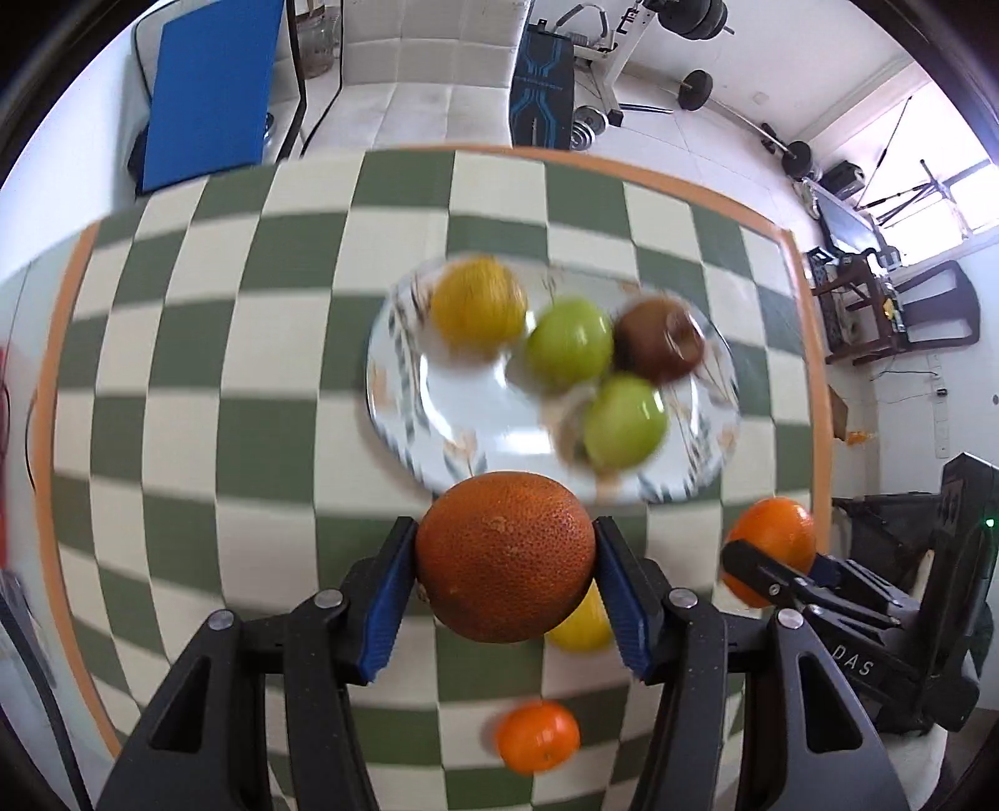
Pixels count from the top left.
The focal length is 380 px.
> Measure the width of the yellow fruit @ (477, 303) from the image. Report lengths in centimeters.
5.6cm
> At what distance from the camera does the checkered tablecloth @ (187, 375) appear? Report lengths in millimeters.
217mm
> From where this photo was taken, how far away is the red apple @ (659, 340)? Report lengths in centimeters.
22.4cm
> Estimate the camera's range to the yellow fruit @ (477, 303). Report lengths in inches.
8.0in
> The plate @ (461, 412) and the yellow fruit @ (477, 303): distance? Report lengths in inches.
3.0in
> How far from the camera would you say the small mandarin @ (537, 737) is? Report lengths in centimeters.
20.2cm
